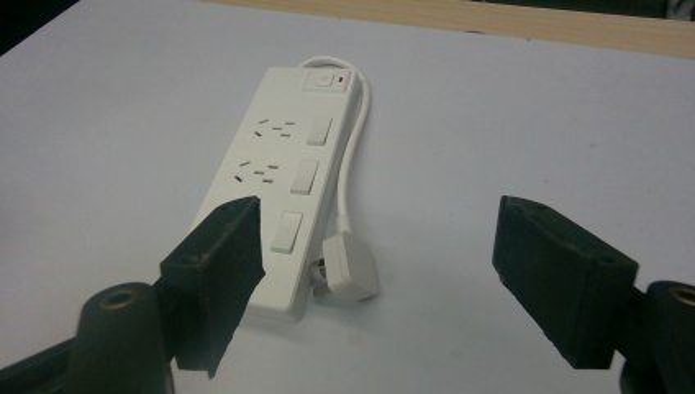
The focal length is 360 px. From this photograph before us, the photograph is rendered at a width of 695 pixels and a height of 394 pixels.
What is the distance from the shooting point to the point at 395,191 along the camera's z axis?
0.27 m

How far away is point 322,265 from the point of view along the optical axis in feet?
0.73

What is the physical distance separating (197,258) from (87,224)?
0.28 meters

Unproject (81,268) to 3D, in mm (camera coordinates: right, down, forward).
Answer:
(-197, 53, 263)

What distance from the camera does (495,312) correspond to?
0.21 metres

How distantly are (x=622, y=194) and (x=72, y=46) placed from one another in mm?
601

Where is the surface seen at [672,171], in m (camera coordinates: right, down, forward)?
(0.226, -0.017, 0.245)

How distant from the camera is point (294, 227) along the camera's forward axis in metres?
0.23

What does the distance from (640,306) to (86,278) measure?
31.3 cm

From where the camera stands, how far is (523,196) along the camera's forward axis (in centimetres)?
24.9

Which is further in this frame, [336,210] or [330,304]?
[336,210]

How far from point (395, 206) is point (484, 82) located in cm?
14.8

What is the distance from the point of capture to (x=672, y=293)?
2.45 inches

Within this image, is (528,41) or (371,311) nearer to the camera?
(371,311)

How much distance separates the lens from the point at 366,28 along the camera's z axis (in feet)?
1.25

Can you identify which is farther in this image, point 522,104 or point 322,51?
point 322,51

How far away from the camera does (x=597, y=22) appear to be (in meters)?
0.36

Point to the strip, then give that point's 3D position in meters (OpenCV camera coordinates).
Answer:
(279, 179), at (-0.048, -0.012, 0.253)
